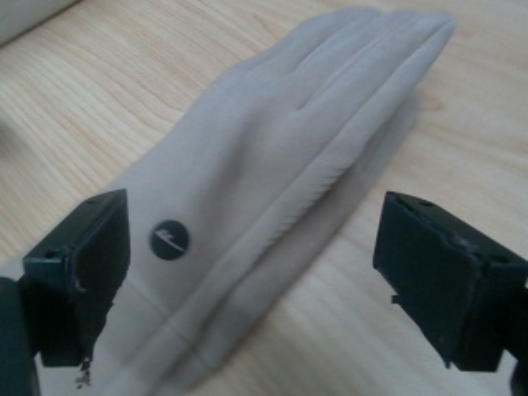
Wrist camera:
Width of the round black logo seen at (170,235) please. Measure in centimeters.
1.4 cm.

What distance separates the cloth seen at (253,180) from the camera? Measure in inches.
5.9 in.

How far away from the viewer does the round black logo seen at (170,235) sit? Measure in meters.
0.135 m.

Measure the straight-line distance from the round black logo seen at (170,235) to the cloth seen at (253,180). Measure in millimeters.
41 mm.

